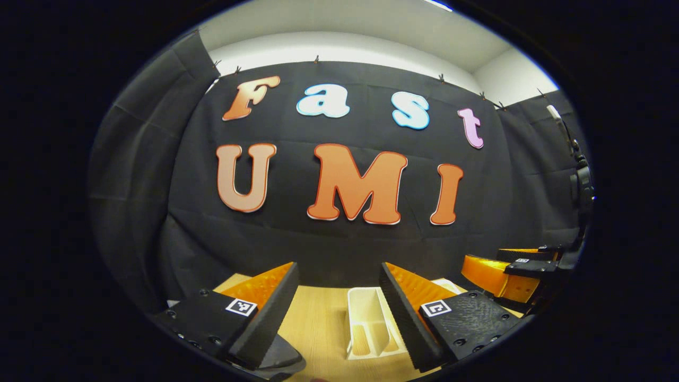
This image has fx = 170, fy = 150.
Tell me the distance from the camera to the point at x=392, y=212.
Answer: The z-distance from the camera to the point at x=392, y=212 is 0.866 metres.
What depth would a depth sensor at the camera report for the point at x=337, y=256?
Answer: From where the picture was taken, the point at x=337, y=256 is about 0.869 metres away.
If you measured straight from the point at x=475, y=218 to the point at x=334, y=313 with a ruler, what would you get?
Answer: Straight-line distance, the point at x=475, y=218 to the point at x=334, y=313: 1.116 metres.
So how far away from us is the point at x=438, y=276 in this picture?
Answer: The distance from the camera to the point at x=438, y=276 comes out to 0.887 metres.
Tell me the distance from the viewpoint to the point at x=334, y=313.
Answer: The distance from the camera to the point at x=334, y=313 is 0.609 metres.
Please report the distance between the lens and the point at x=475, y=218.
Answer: Along the camera's viewing axis, the point at x=475, y=218 is 0.907 metres out.
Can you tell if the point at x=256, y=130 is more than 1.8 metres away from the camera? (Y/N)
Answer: N
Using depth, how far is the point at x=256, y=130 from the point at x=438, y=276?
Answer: The direct distance between the point at x=256, y=130 and the point at x=438, y=276 works out to 1.556 metres.
